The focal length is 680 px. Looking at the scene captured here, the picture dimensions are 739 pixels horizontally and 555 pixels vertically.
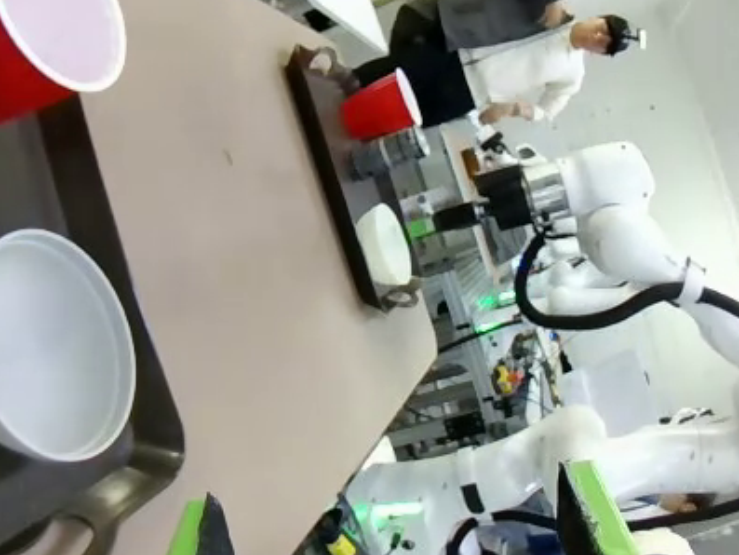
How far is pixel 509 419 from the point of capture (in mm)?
2720

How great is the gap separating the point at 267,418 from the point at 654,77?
4.586 metres

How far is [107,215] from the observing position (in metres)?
0.404

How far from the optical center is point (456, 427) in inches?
112.52

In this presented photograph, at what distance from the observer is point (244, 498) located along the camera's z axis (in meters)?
0.504

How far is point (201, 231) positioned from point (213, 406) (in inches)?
5.98

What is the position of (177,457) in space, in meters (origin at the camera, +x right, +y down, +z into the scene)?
(-0.120, 0.114, 0.405)

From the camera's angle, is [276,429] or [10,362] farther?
[276,429]

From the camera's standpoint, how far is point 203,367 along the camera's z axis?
50.7 cm

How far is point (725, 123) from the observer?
3.954 meters

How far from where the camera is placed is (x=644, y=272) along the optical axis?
83.2 cm

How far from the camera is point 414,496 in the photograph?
103.3 cm

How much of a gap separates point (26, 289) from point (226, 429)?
0.228m

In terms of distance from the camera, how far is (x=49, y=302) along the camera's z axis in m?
0.333

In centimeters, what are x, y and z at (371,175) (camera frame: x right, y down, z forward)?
(0.3, -16.4, 108.5)

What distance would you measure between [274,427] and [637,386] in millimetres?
2622

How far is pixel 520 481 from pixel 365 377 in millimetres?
345

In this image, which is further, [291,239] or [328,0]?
[328,0]

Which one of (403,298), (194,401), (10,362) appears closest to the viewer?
(10,362)

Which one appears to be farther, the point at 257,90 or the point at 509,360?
the point at 509,360

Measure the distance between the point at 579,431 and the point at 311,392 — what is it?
500mm

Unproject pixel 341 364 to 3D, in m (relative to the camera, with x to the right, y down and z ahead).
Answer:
(-0.032, 0.100, 0.776)

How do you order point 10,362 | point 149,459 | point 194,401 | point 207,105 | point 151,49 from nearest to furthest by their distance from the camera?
1. point 10,362
2. point 149,459
3. point 194,401
4. point 151,49
5. point 207,105
